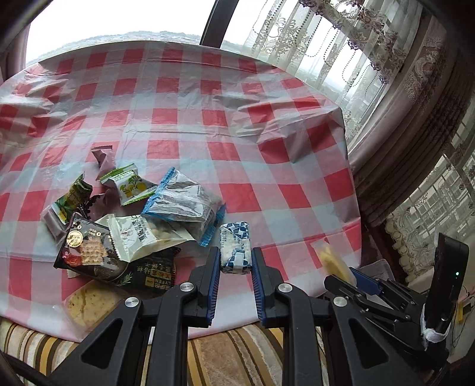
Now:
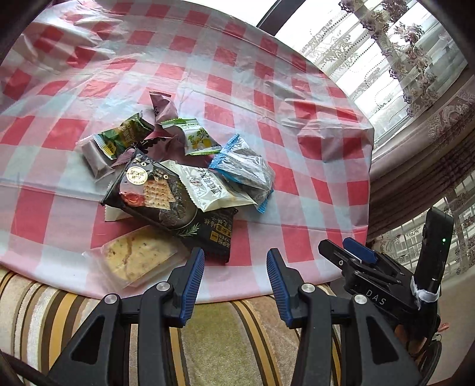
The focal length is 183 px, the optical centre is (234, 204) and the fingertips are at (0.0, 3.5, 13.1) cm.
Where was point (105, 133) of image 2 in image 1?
[59, 200]
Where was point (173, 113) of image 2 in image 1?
[110, 165]
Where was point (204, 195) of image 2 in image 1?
[132, 244]
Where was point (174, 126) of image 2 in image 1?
[109, 180]
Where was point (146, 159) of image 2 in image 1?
[81, 222]
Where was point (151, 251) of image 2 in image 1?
[99, 301]
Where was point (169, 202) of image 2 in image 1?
[103, 258]
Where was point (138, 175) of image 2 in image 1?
[75, 238]
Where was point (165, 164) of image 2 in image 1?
[102, 220]
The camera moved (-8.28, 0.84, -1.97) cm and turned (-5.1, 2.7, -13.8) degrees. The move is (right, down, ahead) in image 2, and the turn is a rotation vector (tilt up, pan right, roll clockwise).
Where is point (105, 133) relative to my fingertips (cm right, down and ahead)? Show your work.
In image 1: (59, 200)
Lens distortion: too large to triangulate
Depth by eye ≈ 16.9 cm
Right of the camera ≈ -15.7 cm
Down from the camera ≈ -8.6 cm
From the fingertips = (right, down, depth) - fingertips = (-15.7, -8.6, 16.9) - (0.0, 3.5, 13.1) = (-15.7, -12.1, 3.8) cm
If I closed now, would that point be between the fingertips? no
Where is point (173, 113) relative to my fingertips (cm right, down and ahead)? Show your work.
In image 1: (110, 165)
Lens distortion: too large to triangulate
Depth by eye ≈ 21.7 cm
Right of the camera ≈ -8.3 cm
Down from the camera ≈ -12.3 cm
From the fingertips = (right, down, depth) - fingertips = (-8.3, -12.3, 21.7) - (0.0, 3.5, 13.1) = (-8.3, -15.8, 8.6) cm
If I closed now, would that point be between the fingertips? no
